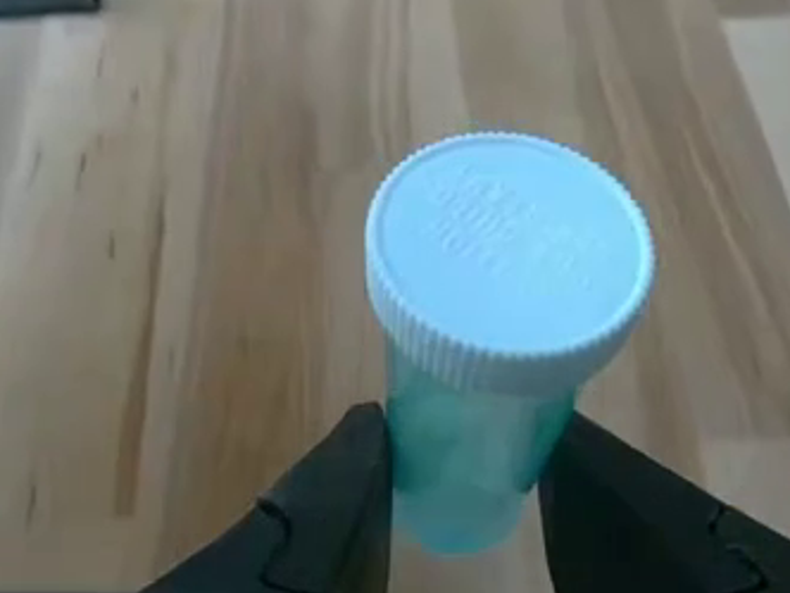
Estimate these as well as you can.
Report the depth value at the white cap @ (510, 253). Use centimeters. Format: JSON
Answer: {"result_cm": 6.9}
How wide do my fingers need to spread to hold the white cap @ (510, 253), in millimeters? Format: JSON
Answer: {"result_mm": 26}
